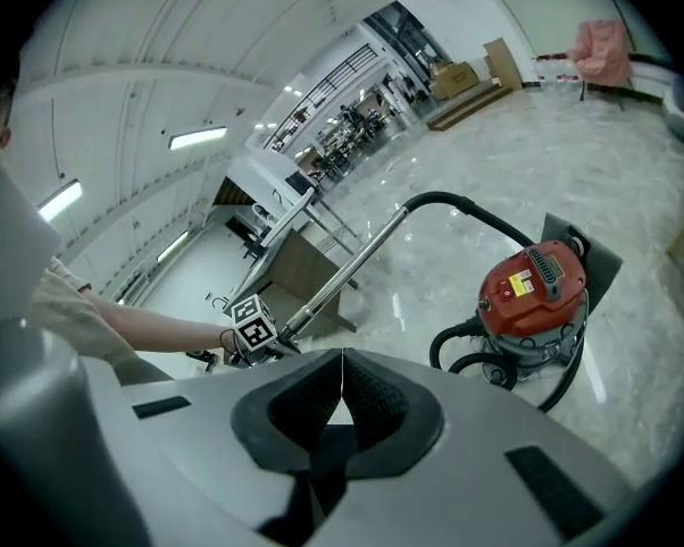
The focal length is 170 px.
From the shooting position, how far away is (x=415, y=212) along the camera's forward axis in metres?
1.527

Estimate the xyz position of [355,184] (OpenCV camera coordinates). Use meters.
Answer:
(0.308, -2.087, 3.736)

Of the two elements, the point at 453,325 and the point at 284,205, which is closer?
the point at 453,325

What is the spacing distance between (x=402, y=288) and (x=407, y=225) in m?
0.691

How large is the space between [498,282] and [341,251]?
183.2 centimetres

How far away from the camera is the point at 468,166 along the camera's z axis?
131.0 centimetres

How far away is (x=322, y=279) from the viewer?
1179mm

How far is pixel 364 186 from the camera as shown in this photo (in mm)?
3230

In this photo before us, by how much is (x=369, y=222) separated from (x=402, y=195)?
0.523 meters

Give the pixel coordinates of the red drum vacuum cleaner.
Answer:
(534, 288)

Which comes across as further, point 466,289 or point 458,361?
point 466,289

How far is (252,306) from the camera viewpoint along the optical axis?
0.325 m

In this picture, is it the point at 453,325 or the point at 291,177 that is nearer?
the point at 453,325

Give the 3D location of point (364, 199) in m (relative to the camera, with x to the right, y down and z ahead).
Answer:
(0.377, -1.259, 2.753)

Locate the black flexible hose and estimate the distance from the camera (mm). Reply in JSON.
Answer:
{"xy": [481, 358], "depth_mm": 457}

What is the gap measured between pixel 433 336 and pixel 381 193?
2214 millimetres

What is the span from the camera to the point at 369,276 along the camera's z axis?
147.4cm

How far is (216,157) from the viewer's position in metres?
2.905

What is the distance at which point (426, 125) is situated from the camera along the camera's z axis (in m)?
2.625
